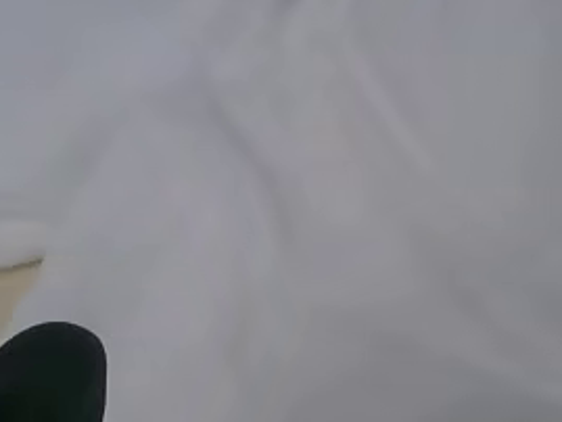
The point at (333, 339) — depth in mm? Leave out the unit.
232
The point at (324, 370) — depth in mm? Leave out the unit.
226
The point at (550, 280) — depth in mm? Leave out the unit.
240
